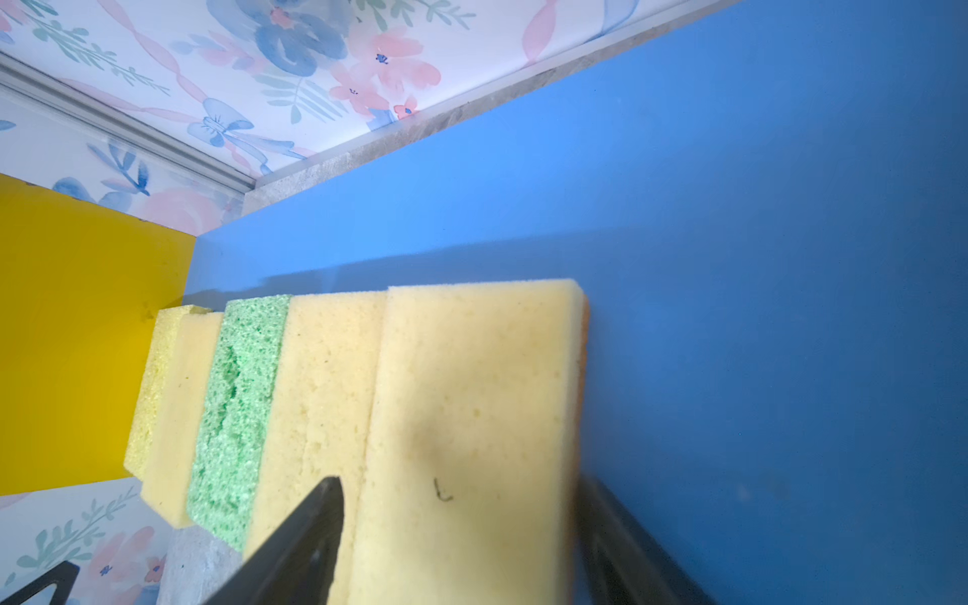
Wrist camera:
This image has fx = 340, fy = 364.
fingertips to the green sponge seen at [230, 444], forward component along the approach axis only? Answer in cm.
Roughly 6.6 cm
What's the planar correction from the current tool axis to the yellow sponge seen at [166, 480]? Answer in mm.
Left by 176 mm, down by 96 mm
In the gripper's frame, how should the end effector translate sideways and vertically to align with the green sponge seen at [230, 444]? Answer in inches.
Left by 4.6 in, down by 2.1 in
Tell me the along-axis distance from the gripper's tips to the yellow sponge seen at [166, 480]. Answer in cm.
Roughly 7.9 cm
